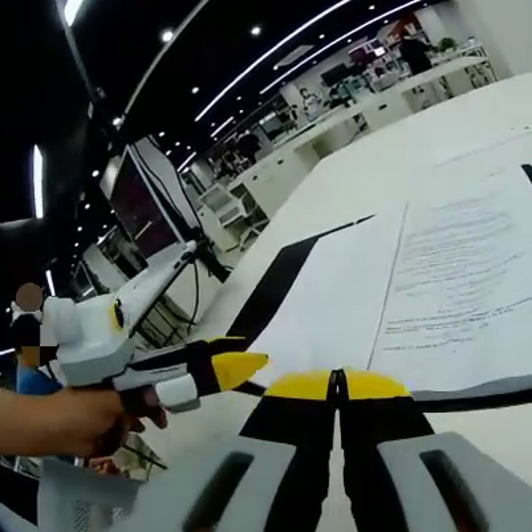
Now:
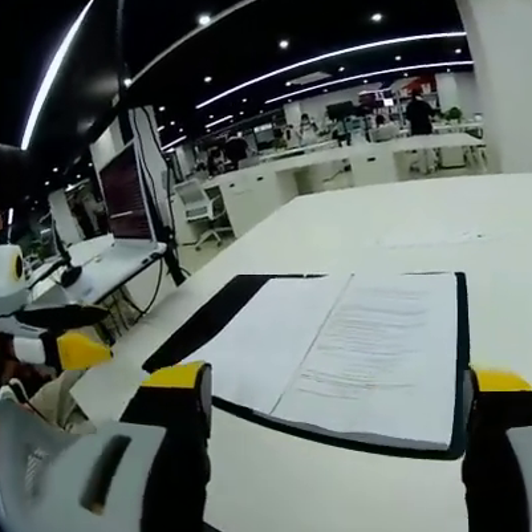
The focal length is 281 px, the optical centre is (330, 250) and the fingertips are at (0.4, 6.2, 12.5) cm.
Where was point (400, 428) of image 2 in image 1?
out of view
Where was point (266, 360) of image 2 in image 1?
[338, 324]
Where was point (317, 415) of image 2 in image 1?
[425, 376]
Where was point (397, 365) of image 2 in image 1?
[501, 281]
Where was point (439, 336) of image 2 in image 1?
out of view
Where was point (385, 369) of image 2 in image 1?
[488, 290]
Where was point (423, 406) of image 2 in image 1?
out of view
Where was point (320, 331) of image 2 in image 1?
[393, 270]
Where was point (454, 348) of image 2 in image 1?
out of view
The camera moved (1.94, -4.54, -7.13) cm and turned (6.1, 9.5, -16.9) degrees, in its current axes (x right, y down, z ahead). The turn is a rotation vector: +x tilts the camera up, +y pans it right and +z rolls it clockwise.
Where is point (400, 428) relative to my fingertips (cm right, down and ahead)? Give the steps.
In image 1: out of view, so can't triangulate
Depth by eye: about 21.5 cm
Right of the camera: about 6.4 cm
Down from the camera: about 16.5 cm
Offset = (right, down, depth) - fingertips = (6.4, 16.5, 21.5) - (0.4, 6.2, 12.5) = (6.0, 10.3, 9.0) cm
Is that point where the fingertips would close? no
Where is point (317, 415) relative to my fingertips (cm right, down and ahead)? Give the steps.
In image 1: (425, 376)
Lens distortion: too large to triangulate
Depth by eye: about 25.1 cm
Right of the camera: about -1.3 cm
Down from the camera: about 17.0 cm
Offset = (right, down, depth) - fingertips = (-1.3, 17.0, 25.1) - (0.4, 6.2, 12.5) = (-1.7, 10.8, 12.6) cm
Is that point where the fingertips would close? no
